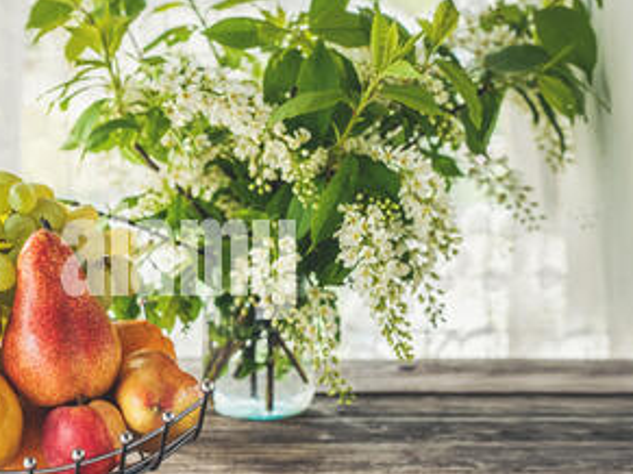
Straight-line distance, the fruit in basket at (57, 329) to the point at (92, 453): 3 inches.
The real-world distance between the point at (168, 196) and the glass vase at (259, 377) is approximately 8 inches.
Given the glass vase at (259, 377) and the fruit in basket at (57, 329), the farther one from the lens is the glass vase.
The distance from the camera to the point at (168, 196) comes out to 32 inches.
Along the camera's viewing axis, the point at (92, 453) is 25 inches out.
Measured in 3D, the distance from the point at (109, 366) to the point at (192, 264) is 7 inches.
